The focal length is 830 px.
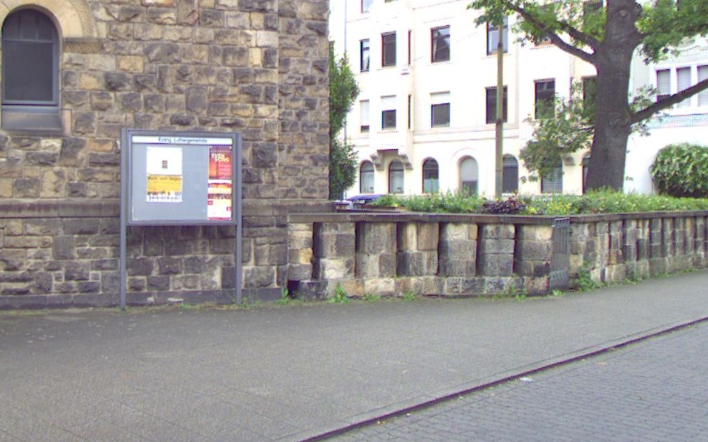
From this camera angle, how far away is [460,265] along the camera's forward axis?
11.5 m

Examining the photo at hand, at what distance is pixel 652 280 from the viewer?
48.1 ft

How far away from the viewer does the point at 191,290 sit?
31.8 ft

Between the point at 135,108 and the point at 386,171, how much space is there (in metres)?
42.3

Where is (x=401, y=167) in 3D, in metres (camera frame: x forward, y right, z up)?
(51.14, 2.68, 3.06)

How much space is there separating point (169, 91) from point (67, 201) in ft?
5.82

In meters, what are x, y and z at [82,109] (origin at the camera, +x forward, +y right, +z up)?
(9.11, -3.10, 1.23)

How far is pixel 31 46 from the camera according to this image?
409 inches

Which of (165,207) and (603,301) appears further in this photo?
(603,301)

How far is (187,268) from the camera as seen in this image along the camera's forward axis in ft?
31.7

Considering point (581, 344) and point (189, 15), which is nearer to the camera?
point (581, 344)

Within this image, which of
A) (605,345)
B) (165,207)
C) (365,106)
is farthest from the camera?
(365,106)

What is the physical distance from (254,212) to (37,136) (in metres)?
2.77

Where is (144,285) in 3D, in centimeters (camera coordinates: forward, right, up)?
(936, -242, -73)

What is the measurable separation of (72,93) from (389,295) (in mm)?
4739

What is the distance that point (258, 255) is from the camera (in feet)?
33.2

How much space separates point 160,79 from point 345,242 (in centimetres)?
308

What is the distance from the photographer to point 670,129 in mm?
42240

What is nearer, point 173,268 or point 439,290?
point 173,268

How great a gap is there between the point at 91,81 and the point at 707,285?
9850 mm

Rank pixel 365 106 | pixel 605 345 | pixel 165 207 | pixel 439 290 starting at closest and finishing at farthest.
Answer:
pixel 605 345, pixel 165 207, pixel 439 290, pixel 365 106

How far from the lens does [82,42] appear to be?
29.7ft

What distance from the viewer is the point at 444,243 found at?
11544 millimetres
